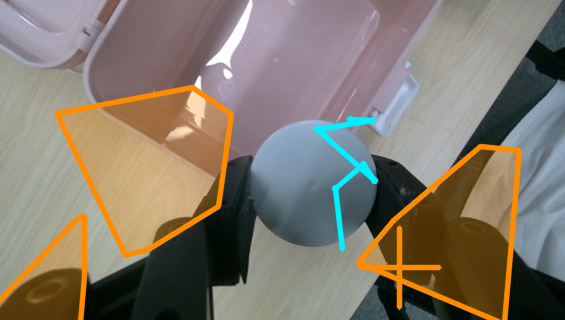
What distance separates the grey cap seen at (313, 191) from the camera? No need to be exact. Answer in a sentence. The distance from the camera to the grey cap seen at (313, 191) is 0.09 meters.
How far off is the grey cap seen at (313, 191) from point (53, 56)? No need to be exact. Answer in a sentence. Point (53, 56) and the grey cap seen at (313, 191) sit about 0.19 meters from each other.
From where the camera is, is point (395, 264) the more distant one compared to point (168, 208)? no
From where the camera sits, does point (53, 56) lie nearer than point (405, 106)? yes
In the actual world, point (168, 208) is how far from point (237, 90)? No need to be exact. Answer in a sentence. The straight-line distance between point (168, 208) and point (237, 90) is 0.14 meters.
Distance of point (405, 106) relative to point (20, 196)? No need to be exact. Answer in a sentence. The vector from point (20, 196) to point (405, 106) has a length of 0.41 meters.
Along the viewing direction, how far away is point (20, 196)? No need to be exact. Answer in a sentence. The distance between the lens and point (20, 196) is 0.29 meters.
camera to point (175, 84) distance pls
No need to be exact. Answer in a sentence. The distance between the lens and point (175, 84) is 0.29 meters.
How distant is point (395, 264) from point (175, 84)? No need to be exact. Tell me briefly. Straight-line distance, point (175, 84) to point (395, 264): 0.27 meters.
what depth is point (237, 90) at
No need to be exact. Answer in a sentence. From the viewpoint of this photo, point (237, 90) is 0.29 meters away.
